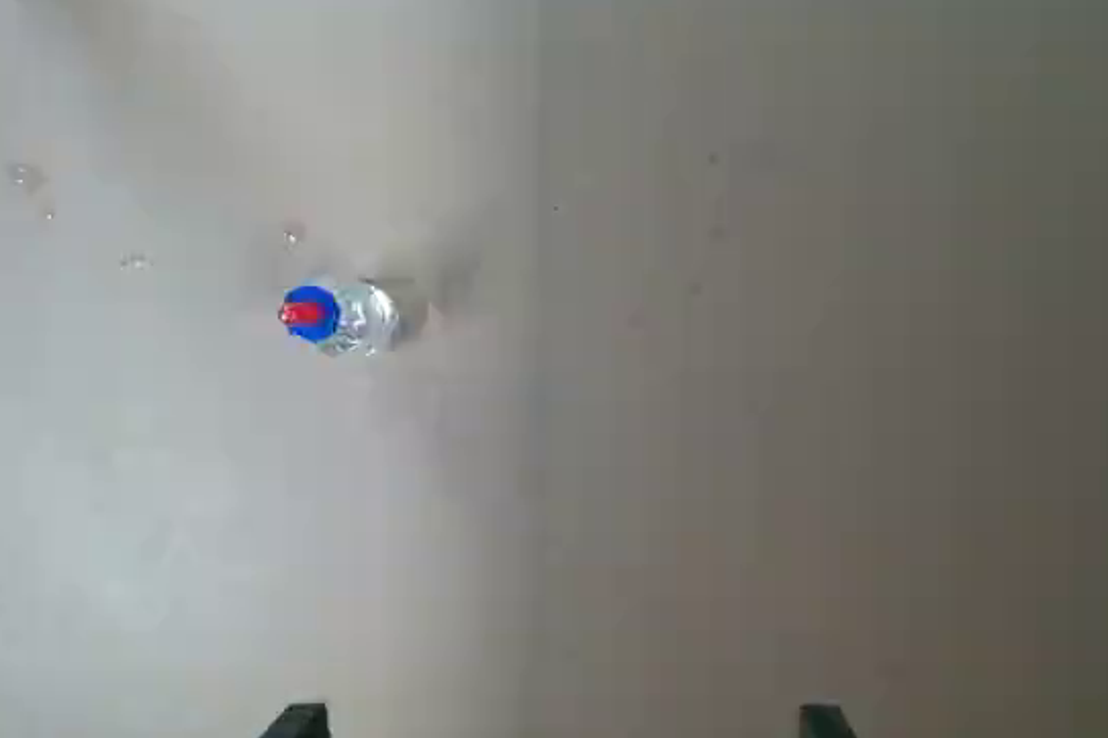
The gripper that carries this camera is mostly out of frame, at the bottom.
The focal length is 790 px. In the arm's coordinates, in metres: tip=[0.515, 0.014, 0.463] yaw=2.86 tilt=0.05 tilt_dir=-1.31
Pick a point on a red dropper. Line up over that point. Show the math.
Red dropper: at (295, 311)
Where the gripper would land: (620, 463)
Gap right in the image ≈ -0.201 m
Gap up in the image ≈ 0.109 m
Image right, in the arm's axes = (cos(yaw), sin(yaw)) = (cos(2.86), sin(2.86)) = (-0.961, 0.278)
Image up, in the arm's axes = (-sin(yaw), cos(yaw)) = (-0.278, -0.961)
Move = gap right × image right + gap up × image up = -0.201 × (-0.961, 0.278) + 0.109 × (-0.278, -0.961) = (0.163, -0.161) m
Goal = tip + move = (0.515, 0.014) + (0.163, -0.161) = (0.678, -0.147) m
Length of the move = √(0.163² + (-0.161)²) = 0.229 m
Lined up before moving (within 0.02 m)? 0.229 ≥ 0.02, so no
